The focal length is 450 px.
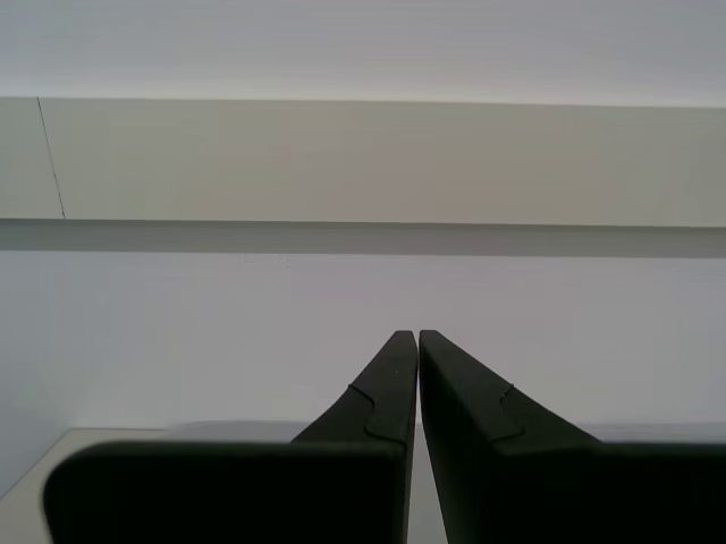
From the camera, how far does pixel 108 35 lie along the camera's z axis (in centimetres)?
40.5

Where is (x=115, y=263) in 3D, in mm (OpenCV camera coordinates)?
(-290, -14, 498)

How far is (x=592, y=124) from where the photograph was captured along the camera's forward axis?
410mm

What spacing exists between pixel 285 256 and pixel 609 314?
0.39 meters

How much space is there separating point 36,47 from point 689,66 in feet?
2.00

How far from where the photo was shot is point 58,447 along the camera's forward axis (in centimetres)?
55.0

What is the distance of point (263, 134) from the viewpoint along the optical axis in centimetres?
41.1

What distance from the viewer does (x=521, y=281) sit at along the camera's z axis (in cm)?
51.0

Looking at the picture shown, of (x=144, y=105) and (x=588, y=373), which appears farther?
(x=588, y=373)

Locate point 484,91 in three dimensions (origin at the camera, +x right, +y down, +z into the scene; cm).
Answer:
(10.8, -17.8, 42.5)

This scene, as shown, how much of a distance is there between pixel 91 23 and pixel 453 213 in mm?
380

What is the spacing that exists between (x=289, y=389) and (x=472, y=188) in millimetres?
331

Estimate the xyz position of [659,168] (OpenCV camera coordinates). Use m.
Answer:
(0.278, -0.104, 0.426)

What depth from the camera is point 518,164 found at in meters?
0.42

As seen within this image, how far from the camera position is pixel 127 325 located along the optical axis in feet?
1.72

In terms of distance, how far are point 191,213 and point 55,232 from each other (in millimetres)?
179

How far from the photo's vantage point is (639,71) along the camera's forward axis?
0.41 m

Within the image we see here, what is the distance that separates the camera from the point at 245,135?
1.349 ft

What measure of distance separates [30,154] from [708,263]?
72.2 centimetres

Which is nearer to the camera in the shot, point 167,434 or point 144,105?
point 144,105

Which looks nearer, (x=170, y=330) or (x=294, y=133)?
(x=294, y=133)
